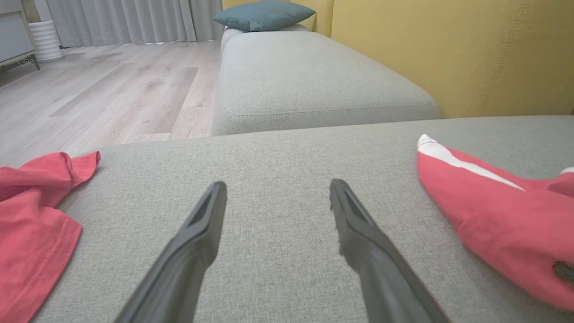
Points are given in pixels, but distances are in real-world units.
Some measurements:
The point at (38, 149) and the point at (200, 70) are 137.6 centimeters apart.
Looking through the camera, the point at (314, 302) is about 18.5 centimeters away.
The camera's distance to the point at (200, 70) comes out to 218.4 centimeters.
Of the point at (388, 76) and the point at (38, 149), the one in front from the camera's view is the point at (388, 76).
